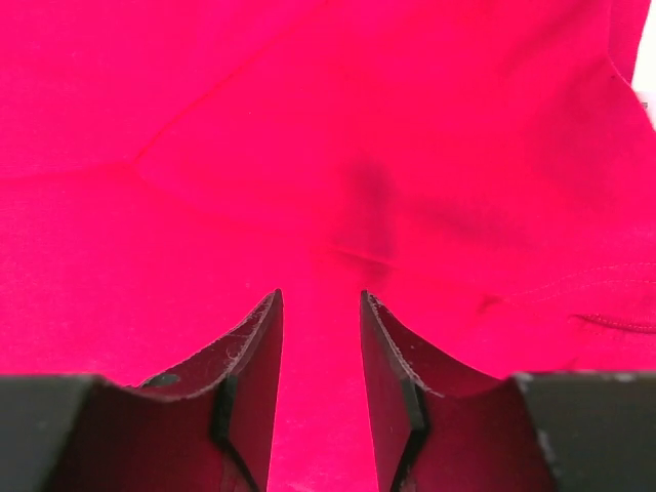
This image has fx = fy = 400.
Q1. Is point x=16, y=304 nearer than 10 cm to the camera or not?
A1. no

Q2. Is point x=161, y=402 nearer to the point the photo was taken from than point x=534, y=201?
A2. yes

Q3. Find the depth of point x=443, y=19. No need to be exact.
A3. From the lens, point x=443, y=19 is about 16 cm away.

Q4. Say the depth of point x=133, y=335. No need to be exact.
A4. The range from the camera to point x=133, y=335 is 19 cm.

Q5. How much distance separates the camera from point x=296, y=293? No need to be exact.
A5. Point x=296, y=293 lies at roughly 19 cm from the camera.

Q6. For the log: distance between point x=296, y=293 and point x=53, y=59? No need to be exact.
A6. Taking depth into account, point x=296, y=293 and point x=53, y=59 are 15 cm apart.

